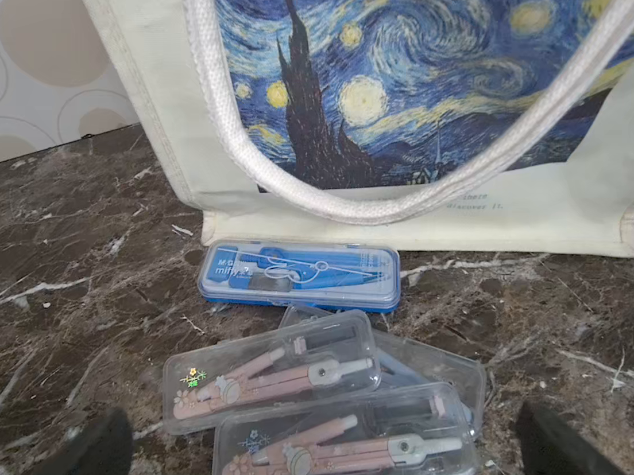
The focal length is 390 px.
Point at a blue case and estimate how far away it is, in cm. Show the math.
Position in the image: (345, 277)
Edges: (202, 267), (399, 280)
Size in the image = √((399 - 202)² + (280 - 267)²) = 197 px
Physical size ≈ 15.5 cm
Depth = focal length · physical size / size in the image = 390 · 15.5 / 197 = 30.7 cm
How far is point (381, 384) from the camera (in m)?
0.229
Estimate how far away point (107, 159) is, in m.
0.436
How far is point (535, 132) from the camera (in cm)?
15.6
